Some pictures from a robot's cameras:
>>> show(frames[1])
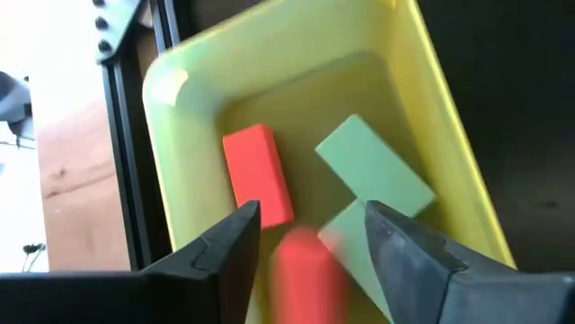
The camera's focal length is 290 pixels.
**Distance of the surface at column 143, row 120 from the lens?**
22.4 cm from the camera.

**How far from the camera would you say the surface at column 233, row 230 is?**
7.7 cm, roughly.

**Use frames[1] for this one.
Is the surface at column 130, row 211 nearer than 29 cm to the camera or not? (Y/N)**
Y

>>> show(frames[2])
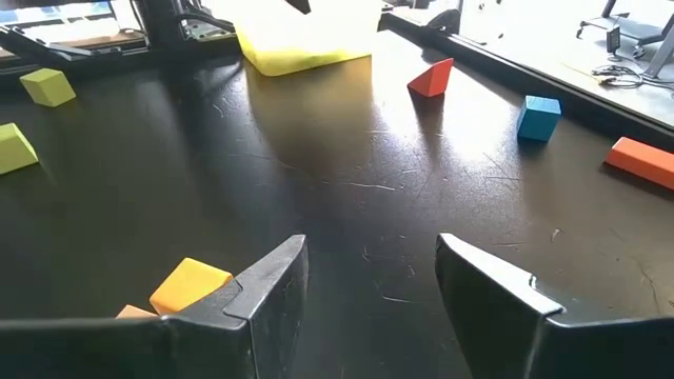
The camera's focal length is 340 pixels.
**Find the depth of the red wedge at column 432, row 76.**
That's 38.0 cm.

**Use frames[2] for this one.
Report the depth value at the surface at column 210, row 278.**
Looks like 18.2 cm.

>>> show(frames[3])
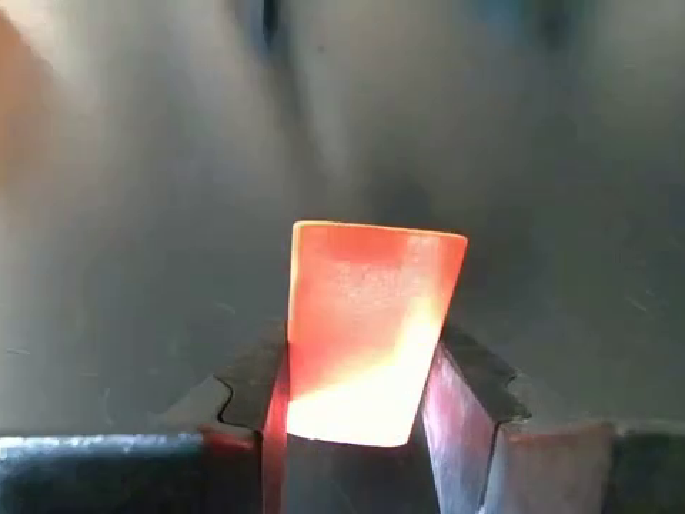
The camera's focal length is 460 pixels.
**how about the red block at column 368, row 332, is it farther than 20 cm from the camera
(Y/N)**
N

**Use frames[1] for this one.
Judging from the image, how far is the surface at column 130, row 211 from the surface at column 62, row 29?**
~19.8 cm

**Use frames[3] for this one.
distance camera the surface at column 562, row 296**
Depth: 17.4 cm.

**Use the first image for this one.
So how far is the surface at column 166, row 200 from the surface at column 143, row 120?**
I get 11.4 cm.

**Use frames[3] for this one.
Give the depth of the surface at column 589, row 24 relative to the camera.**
24.4 cm from the camera.

